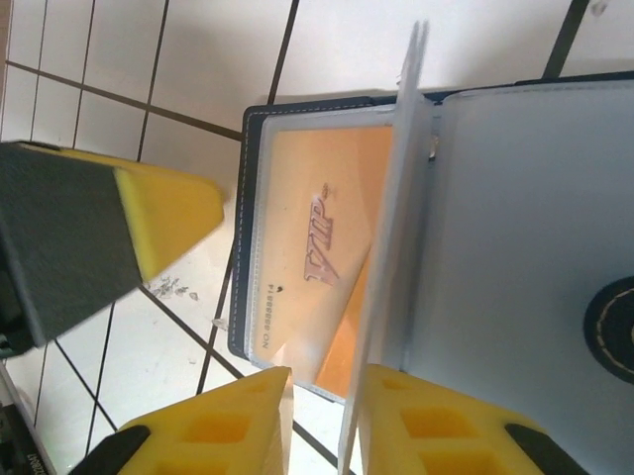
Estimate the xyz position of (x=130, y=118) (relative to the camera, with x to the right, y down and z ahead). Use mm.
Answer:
(-114, -75, 237)

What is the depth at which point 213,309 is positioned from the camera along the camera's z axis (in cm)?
18.6

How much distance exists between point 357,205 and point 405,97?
0.119 ft

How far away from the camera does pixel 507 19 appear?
0.10m

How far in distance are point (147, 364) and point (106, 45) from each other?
0.21 m

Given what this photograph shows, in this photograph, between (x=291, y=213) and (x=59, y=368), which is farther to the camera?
(x=59, y=368)

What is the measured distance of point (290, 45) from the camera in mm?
154

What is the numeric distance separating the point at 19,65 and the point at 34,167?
0.38 metres

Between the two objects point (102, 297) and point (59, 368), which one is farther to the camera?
point (59, 368)

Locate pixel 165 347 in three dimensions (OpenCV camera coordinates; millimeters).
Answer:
(-82, 58, 213)

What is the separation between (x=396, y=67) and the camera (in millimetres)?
125

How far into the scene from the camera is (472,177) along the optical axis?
10.3 cm

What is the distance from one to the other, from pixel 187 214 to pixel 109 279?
31 millimetres

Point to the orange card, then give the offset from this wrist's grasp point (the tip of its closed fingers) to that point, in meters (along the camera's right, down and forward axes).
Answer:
(317, 198), offset (-0.002, -0.049, 0.040)

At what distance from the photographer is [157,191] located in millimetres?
120

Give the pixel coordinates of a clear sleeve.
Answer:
(386,247)

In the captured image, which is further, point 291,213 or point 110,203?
point 291,213

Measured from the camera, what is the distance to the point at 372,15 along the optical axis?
13.1 centimetres

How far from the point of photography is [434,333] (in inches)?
4.28
